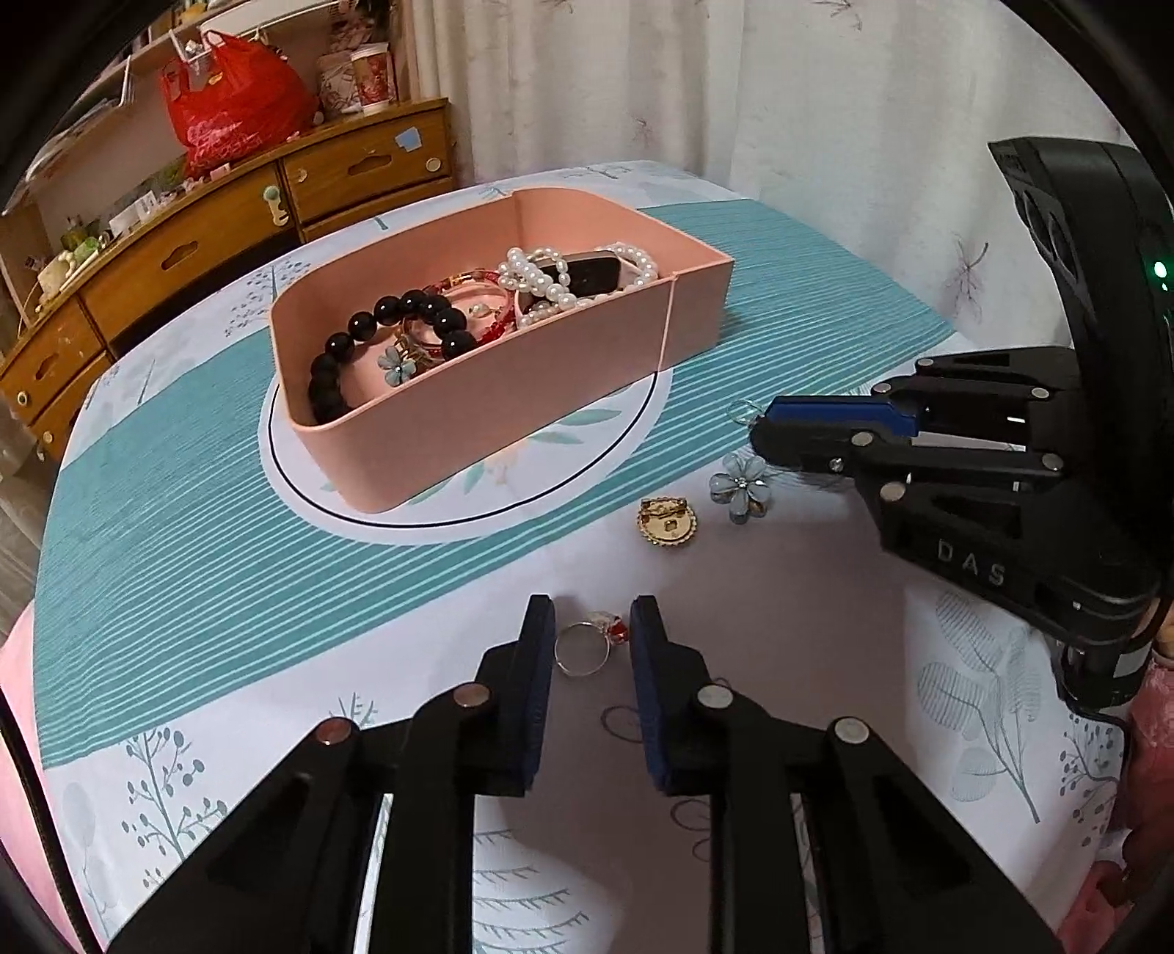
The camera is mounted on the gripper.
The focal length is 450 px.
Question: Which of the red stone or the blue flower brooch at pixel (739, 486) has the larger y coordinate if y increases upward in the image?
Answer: the blue flower brooch

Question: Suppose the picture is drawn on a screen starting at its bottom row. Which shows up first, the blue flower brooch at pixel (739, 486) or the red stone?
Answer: the red stone

